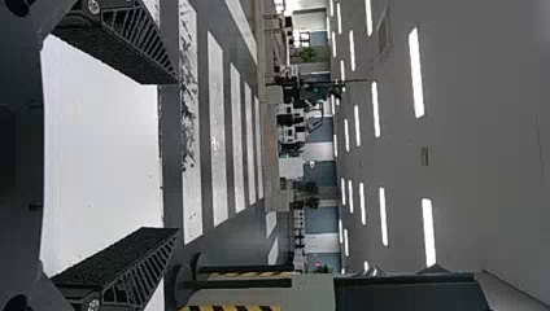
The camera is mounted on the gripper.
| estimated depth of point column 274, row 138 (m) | 7.8 |
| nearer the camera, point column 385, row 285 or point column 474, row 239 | point column 385, row 285 |
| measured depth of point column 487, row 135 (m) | 2.5 |
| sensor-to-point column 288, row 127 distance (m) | 9.3 |
